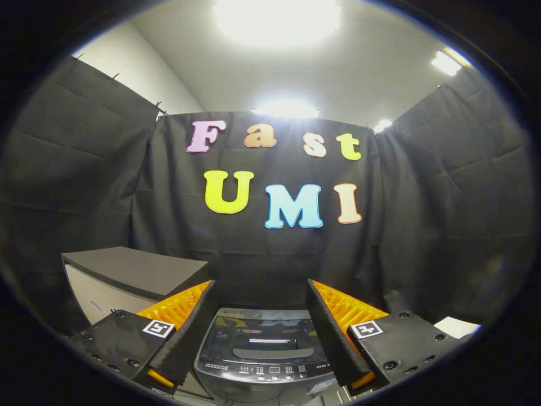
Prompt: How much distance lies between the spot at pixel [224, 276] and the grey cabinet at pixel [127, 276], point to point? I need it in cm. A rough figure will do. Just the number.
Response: 80

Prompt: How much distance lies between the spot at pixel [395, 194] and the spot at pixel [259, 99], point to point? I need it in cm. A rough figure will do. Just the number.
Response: 264

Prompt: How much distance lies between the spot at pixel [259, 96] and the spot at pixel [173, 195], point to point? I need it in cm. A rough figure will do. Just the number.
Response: 243

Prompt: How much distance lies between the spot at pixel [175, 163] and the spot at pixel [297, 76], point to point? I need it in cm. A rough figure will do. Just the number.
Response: 222

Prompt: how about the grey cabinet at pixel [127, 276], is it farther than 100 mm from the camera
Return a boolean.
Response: True

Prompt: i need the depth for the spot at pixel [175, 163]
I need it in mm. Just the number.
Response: 1108

